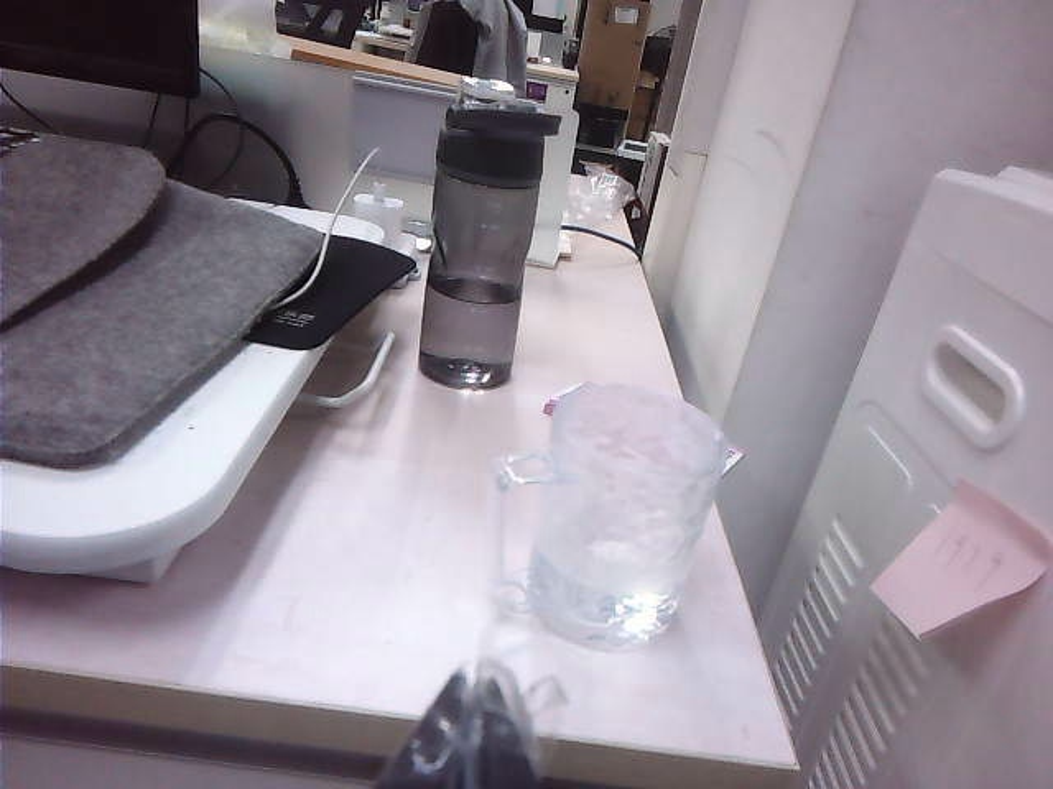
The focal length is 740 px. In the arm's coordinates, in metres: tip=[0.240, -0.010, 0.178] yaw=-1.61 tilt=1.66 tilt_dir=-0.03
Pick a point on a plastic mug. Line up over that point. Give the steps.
Plastic mug: at (617, 512)
Spot straight below the gripper: below the picture
Gap right in the picture: about 0.047 m
Gap up in the picture: about 0.194 m
Picture right, in the arm's axes = (cos(yaw), sin(yaw)) = (cos(-1.61), sin(-1.61)) = (-0.039, -0.999)
Picture up, in the arm's axes = (-sin(yaw), cos(yaw)) = (0.999, -0.039)
Move = gap right * picture right + gap up * picture up = 0.047 * (-0.039, -0.999) + 0.194 * (0.999, -0.039) = (0.192, -0.055) m
New position = tip + move = (0.240, -0.010) + (0.192, -0.055) = (0.432, -0.065) m
Distance to move = sqrt(0.192^2 + (-0.055)^2) = 0.200 m
Lined up to begin with (within 0.02 m)? 0.200 >= 0.02, so no
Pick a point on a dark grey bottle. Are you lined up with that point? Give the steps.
Dark grey bottle: at (477, 245)
Spot straight below the gripper: below the picture
Gap right in the picture: about -0.032 m
Gap up in the picture: about 0.406 m
Picture right, in the arm's axes = (cos(yaw), sin(yaw)) = (cos(-1.61), sin(-1.61)) = (-0.039, -0.999)
Picture up, in the arm's axes = (-sin(yaw), cos(yaw)) = (0.999, -0.039)
Move = gap right * picture right + gap up * picture up = -0.032 * (-0.039, -0.999) + 0.406 * (0.999, -0.039) = (0.407, 0.016) m
New position = tip + move = (0.240, -0.010) + (0.407, 0.016) = (0.647, 0.006) m
Distance to move = sqrt(0.407^2 + 0.016^2) = 0.407 m
Lined up (within 0.02 m)? 0.407 >= 0.02, so no
